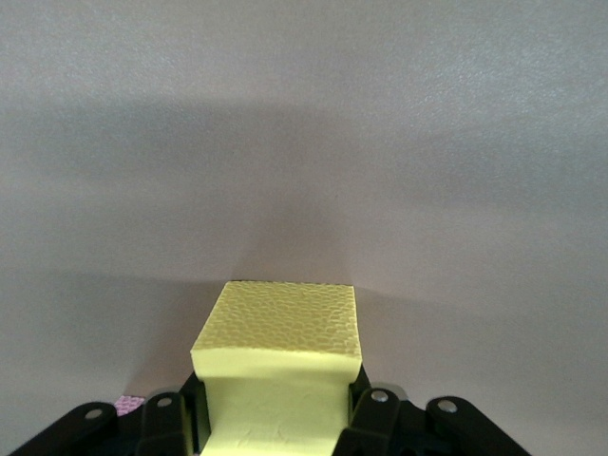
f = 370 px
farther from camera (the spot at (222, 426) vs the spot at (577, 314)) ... spot at (577, 314)
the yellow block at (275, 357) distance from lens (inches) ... 4.8
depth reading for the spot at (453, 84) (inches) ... 5.8
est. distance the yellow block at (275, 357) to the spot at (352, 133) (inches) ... 3.7
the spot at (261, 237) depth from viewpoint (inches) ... 6.7
